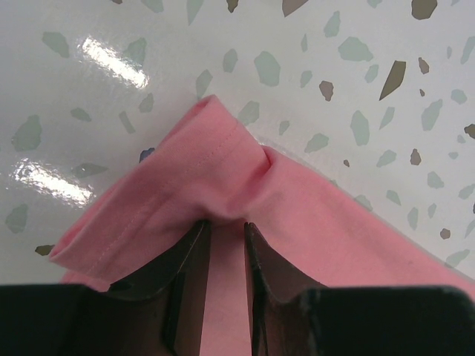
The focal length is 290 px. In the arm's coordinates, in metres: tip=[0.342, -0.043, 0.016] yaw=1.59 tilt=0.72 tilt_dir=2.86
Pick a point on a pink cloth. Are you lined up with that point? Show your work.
Pink cloth: at (210, 172)
Going straight down, the gripper lands at: (225, 226)
Error right in the picture ≈ -0.008 m
Error up in the picture ≈ 0.029 m
Picture right, in the arm's axes = (cos(yaw), sin(yaw)) = (cos(1.59), sin(1.59)) = (-0.019, 1.000)
Picture up, in the arm's axes = (-sin(yaw), cos(yaw)) = (-1.000, -0.019)
Move = error right · picture right + error up · picture up = -0.008 · (-0.019, 1.000) + 0.029 · (-1.000, -0.019) = (-0.029, -0.009) m
New position = tip + move = (0.342, -0.043) + (-0.029, -0.009) = (0.313, -0.052) m
Length of the move = √((-0.029)² + (-0.009)²) = 0.030 m
Lined up (within 0.02 m)? 0.030 ≥ 0.02, so no
